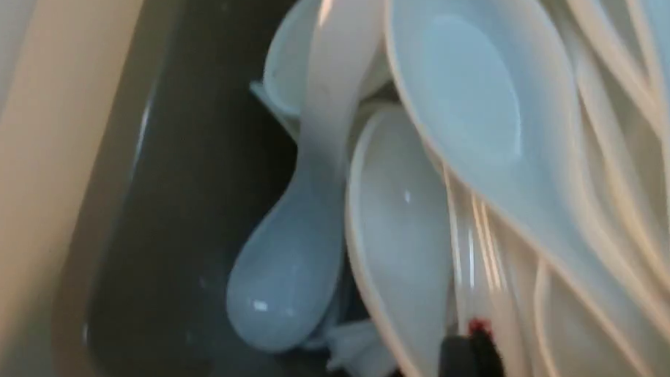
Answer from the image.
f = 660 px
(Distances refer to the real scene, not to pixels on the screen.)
What's the spatial distance between the point at <563, 301> and the point at <460, 181>? Reply in plain English.
My estimate is 3.5 cm.
What's the distance to the point at <660, 271> from the camera position? Reply in plain English.
Maybe 13.0 cm.
The point at <330, 221> or the point at <537, 135>, which one's closer? Reply in plain English.
The point at <537, 135> is in front.
Roughly how far is the point at <601, 105> from the point at <330, 221> in the actual scene? Reply in plain English.
Straight line: 9.6 cm.
